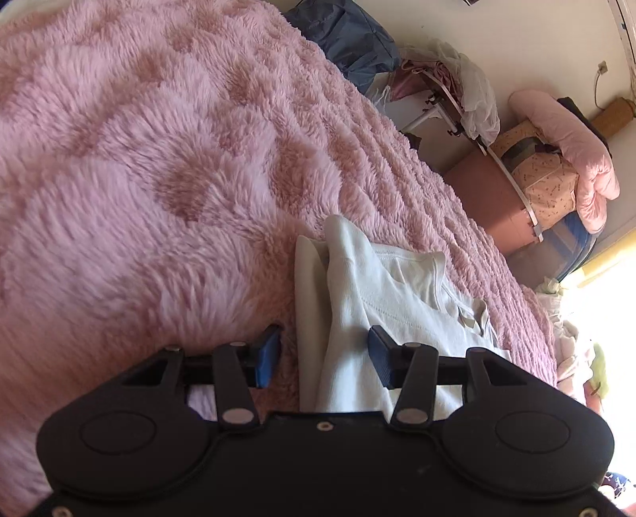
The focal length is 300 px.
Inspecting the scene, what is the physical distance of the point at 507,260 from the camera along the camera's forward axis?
152.7 cm

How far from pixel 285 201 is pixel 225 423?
15.2cm

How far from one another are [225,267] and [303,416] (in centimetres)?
8.6

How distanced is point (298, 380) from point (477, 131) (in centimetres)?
134.8

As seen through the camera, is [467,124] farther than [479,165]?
No

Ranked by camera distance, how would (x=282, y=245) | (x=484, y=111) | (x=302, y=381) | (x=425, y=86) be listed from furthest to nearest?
(x=425, y=86)
(x=484, y=111)
(x=282, y=245)
(x=302, y=381)

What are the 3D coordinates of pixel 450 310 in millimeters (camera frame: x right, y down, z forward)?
(143, 61, 317)

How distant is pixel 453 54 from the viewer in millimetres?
957

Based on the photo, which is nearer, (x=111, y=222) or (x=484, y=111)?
(x=111, y=222)

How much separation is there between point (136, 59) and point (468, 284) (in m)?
0.499

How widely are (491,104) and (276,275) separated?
1.290 m

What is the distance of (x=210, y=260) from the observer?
124 millimetres

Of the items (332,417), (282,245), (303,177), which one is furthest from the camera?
(303,177)

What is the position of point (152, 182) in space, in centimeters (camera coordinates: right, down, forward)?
(-8.0, -3.5, 11.6)

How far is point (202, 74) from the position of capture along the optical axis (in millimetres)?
170

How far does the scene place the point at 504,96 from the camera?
1275mm

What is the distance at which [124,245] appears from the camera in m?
0.094

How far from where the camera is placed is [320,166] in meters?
0.233

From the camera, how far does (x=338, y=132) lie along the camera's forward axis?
1.046 ft

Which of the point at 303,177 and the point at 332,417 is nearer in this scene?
the point at 332,417

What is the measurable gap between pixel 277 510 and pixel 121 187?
125 millimetres

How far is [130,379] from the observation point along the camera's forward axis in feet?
0.215

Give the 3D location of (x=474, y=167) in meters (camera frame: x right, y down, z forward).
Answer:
(0.822, -0.506, 1.442)
